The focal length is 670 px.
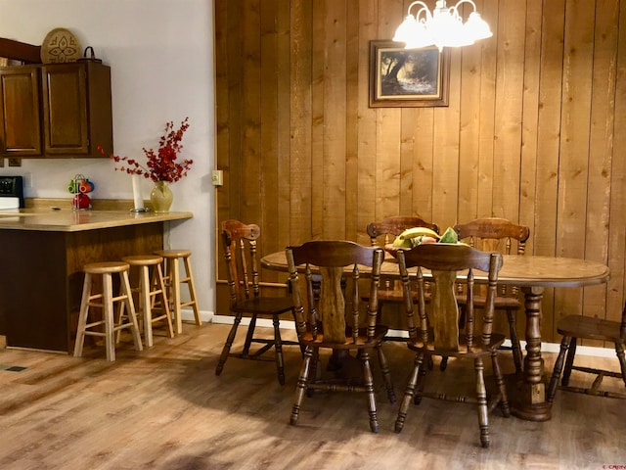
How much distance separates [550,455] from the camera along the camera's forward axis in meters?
2.71

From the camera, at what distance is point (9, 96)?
5363mm

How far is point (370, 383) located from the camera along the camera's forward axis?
2955mm

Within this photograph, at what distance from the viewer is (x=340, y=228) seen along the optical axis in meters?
4.70

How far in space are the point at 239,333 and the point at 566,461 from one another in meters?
2.58

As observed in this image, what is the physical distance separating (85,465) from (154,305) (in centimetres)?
233

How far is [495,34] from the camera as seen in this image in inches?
168

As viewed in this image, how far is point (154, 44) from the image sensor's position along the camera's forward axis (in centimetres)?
511

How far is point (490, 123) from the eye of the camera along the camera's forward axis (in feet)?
14.2

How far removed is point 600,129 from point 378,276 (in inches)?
83.4

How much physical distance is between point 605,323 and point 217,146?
294cm

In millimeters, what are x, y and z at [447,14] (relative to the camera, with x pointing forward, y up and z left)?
(3092, 1021, -623)

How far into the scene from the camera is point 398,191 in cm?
454

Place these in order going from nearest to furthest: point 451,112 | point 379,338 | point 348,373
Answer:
point 379,338, point 348,373, point 451,112

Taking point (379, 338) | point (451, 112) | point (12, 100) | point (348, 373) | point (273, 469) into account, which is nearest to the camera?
point (273, 469)

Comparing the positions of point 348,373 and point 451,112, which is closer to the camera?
point 348,373

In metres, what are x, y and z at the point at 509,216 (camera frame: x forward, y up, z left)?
(4.32, 0.12, -1.27)

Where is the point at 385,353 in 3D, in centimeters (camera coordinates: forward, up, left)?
(420, -75, -46)

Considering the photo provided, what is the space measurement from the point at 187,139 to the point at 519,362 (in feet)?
9.52

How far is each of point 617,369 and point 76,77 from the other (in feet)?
14.0

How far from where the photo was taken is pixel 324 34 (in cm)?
462

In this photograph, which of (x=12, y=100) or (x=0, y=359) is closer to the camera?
(x=0, y=359)

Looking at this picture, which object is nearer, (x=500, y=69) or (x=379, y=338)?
(x=379, y=338)
